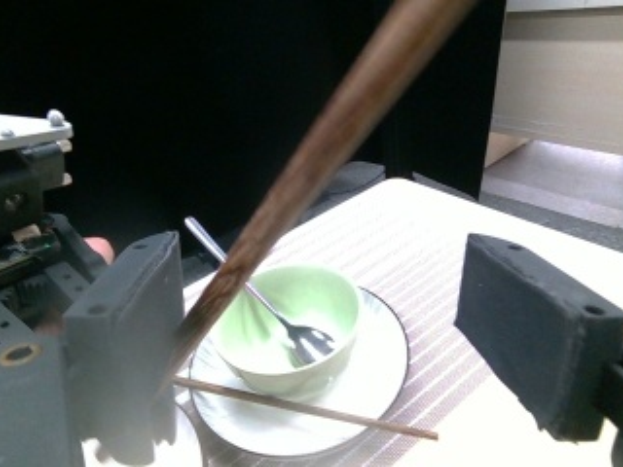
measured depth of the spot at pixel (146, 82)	44.9 in
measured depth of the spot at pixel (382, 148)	68.0 in
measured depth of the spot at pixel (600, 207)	61.4 in
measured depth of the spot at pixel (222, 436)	11.6 in
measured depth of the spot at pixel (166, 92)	46.7 in
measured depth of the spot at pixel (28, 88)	37.3 in
